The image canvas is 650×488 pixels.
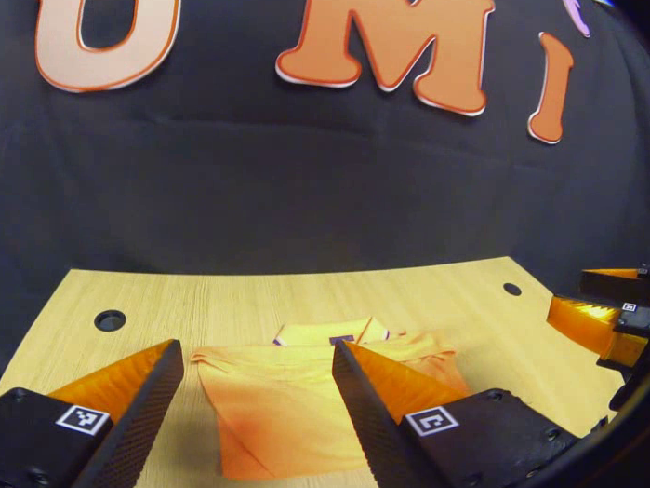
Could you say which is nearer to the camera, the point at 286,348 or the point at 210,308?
the point at 286,348

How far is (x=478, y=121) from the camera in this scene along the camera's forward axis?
44.5 cm

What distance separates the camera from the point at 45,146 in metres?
0.282

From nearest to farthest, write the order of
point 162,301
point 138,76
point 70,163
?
point 138,76, point 70,163, point 162,301

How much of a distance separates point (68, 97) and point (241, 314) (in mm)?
480

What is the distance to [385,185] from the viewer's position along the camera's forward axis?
498mm

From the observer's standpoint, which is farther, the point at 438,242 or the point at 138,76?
the point at 438,242

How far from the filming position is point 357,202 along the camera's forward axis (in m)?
0.510

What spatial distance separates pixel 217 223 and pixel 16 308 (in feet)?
1.739

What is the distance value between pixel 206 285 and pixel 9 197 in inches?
16.85

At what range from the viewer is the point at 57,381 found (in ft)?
0.777

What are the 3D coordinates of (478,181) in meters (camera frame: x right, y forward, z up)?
(0.319, 0.537, 0.132)

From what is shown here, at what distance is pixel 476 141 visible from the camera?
46.9cm

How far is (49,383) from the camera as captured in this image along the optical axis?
227 millimetres

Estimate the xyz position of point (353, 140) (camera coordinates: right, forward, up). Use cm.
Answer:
(5.0, 42.7, 17.6)

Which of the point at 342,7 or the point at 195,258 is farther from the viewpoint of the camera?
the point at 195,258

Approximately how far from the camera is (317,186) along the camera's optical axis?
1.540 ft

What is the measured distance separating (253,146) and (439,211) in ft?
1.268

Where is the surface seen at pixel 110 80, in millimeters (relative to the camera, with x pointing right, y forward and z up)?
(-274, 262, 250)

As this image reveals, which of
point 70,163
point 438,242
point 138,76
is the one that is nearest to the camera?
point 138,76

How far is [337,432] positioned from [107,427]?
308mm

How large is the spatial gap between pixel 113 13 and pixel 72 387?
1.529 feet

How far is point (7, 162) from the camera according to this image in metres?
0.257
